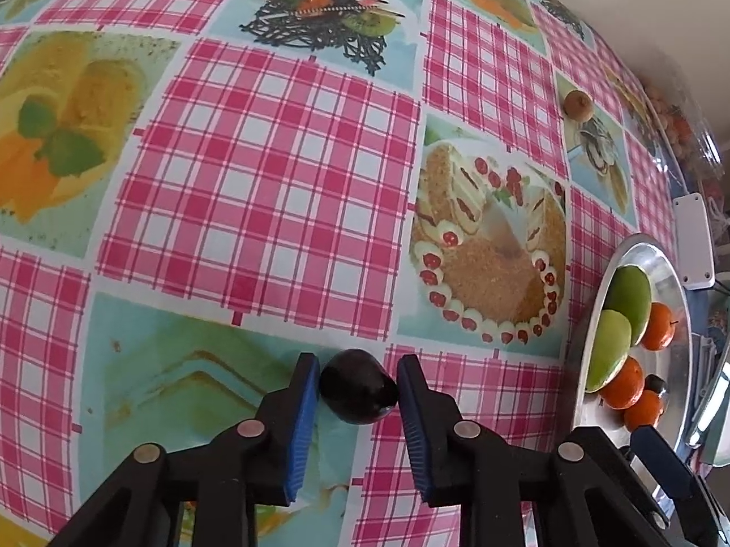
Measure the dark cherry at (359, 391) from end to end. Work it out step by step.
True span ≈ 2.8 cm
Edge pixels: (332, 358), (382, 418)
Span in pixels = √((382 - 332)² + (418 - 358)²) = 78 px
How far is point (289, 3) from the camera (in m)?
0.152
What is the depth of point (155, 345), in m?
0.111
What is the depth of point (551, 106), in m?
0.215
